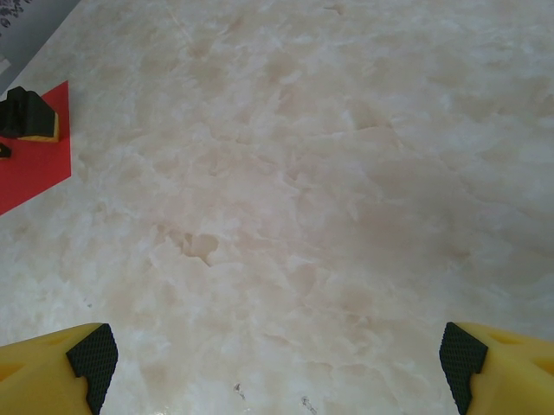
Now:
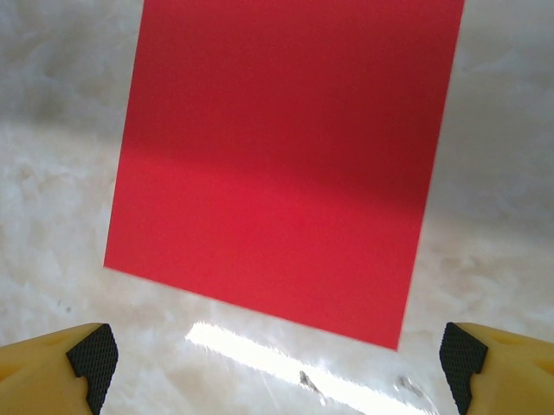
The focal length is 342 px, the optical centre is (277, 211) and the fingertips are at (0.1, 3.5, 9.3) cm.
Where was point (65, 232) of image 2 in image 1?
[110, 251]
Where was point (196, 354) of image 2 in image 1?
[169, 357]
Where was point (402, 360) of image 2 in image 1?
[308, 385]
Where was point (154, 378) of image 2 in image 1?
[131, 369]
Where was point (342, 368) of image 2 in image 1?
[266, 384]
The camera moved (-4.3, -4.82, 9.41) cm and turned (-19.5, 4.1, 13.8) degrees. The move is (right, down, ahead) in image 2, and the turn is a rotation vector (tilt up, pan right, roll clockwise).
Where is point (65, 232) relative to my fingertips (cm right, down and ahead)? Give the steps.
Match in image 1: (110, 251)
Lens distortion: small
Without the rotation = (110, 251) rotated by (19.5, -4.1, -13.8) degrees = (80, 177)
Parallax in y = 177 - 232 = -55 px
Pixels from centre = 177 - 211 = -34 px
Depth = (focal length * move down - pixels from centre * move ahead) / parallax = (342 * (-4.82) - (-34) * 9.41) / (-55) = (-1648.44 - (-319.94)) / (-55) = -1328.5 / (-55) = 24.2 cm
Right of the camera ~ -15.2 cm
Down from the camera ~ 1.5 cm
From the fingertips = (right, down, depth) - fingertips = (-15.2, 1.5, 24.2) - (0.1, 3.5, 9.3) = (-15.3, -2.0, 14.9) cm
Is that point where the fingertips would close? no
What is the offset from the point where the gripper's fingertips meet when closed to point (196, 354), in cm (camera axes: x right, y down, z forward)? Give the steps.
Match in image 1: (169, 357)
Lens distortion: small
Without the rotation = (169, 357) rotated by (19.5, -4.1, -13.8) degrees = (175, 257)
Parallax in y = 257 - 354 = -97 px
Pixels from centre = 257 - 211 = 46 px
Depth = (focal length * move down - pixels from centre * move ahead) / parallax = (342 * (-4.82) - 46 * 9.41) / (-97) = (-1648.44 - 432.86) / (-97) = -2081.3 / (-97) = 21.5 cm
Right of the camera ~ -5.1 cm
Down from the camera ~ 9.1 cm
From the fingertips = (right, down, depth) - fingertips = (-5.1, 9.1, 21.5) - (0.1, 3.5, 9.3) = (-5.2, 5.6, 12.2) cm
Is that point where the fingertips would close? no
